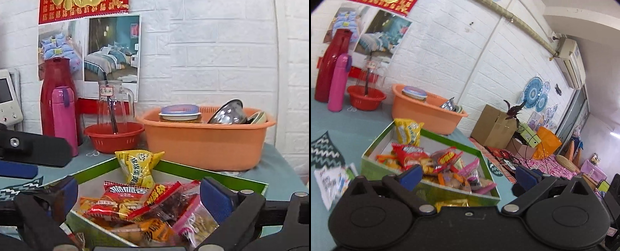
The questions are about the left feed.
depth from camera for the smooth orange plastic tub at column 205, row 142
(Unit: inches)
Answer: 20.1in.
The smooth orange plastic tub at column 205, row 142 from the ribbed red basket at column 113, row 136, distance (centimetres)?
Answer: 24.8cm.
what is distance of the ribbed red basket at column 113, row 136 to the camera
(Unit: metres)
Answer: 0.638m.
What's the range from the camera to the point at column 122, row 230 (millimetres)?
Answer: 241mm.
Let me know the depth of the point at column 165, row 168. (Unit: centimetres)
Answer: 43.2cm.
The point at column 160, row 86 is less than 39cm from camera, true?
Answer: No.
